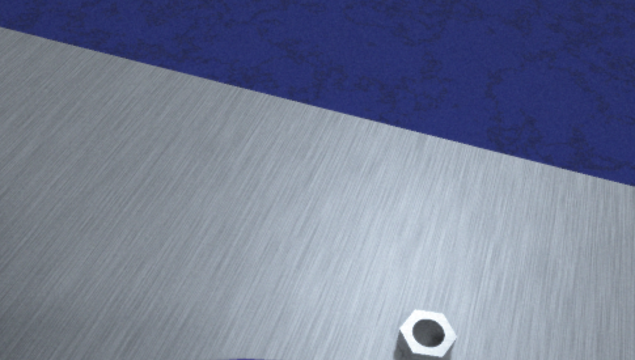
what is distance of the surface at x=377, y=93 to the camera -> Roughly 131.6 cm from the viewpoint.
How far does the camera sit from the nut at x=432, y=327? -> That's 21.1 cm.
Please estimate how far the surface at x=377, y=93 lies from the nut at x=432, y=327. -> Best guess: 113.1 cm.
